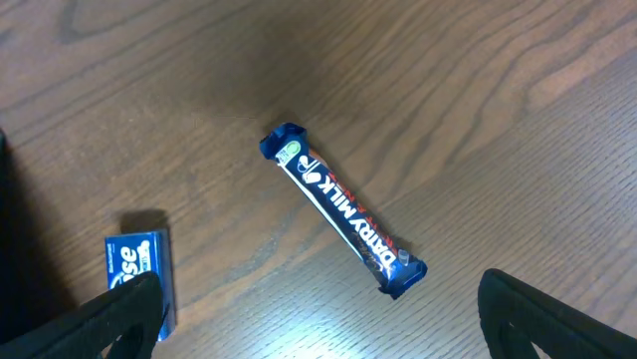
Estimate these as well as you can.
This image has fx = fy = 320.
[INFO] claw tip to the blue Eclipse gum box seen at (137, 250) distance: 7.3 inches
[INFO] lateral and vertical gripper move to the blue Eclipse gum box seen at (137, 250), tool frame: left by 5.0 inches and down by 2.8 inches
